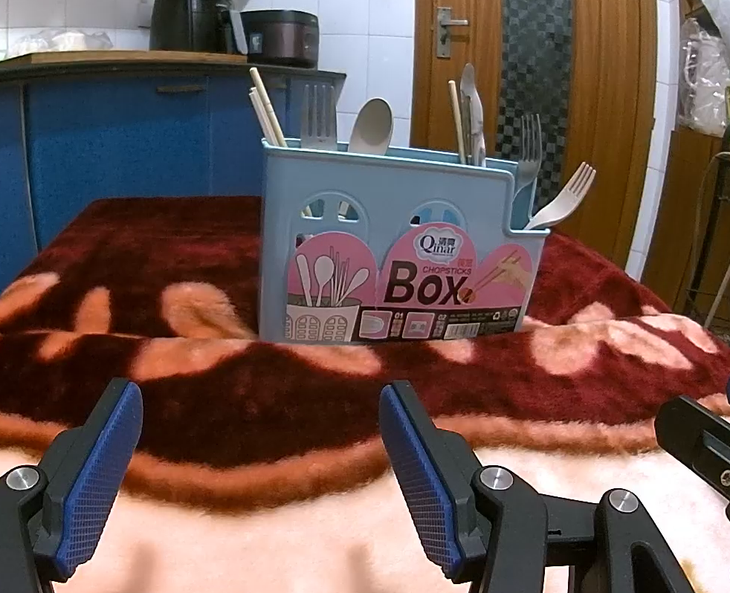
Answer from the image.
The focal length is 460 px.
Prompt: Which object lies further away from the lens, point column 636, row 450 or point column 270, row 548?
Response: Point column 636, row 450.

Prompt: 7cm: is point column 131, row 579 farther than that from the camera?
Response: Yes.

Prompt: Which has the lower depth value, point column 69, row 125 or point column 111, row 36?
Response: Point column 69, row 125.

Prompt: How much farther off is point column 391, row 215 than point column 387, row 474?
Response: About 6.7cm.

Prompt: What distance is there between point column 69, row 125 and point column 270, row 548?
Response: About 69.6cm.

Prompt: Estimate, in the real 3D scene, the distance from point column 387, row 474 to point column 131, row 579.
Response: About 10.8cm.

